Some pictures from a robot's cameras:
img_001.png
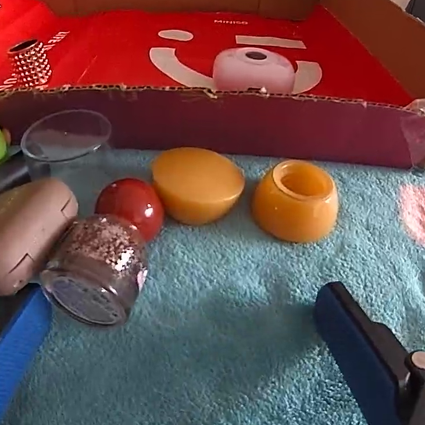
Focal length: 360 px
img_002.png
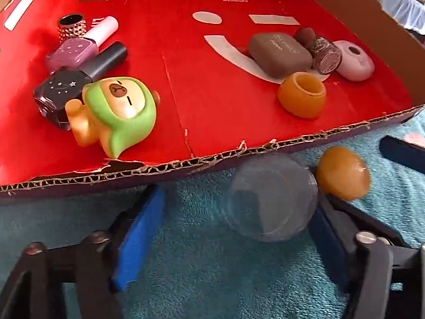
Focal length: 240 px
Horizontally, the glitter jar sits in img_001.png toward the left.
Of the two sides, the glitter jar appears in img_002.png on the right.
